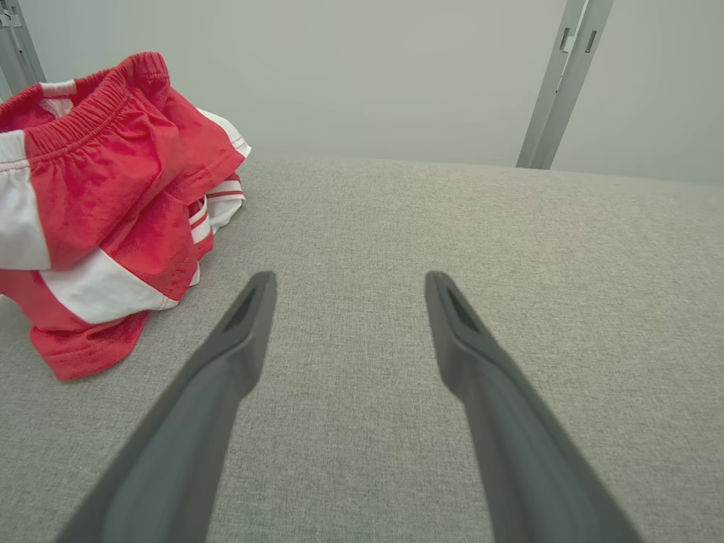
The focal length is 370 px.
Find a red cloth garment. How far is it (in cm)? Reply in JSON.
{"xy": [99, 182], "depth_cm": 20.8}
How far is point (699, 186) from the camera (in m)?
0.458
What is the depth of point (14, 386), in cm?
21.7
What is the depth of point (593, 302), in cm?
26.7
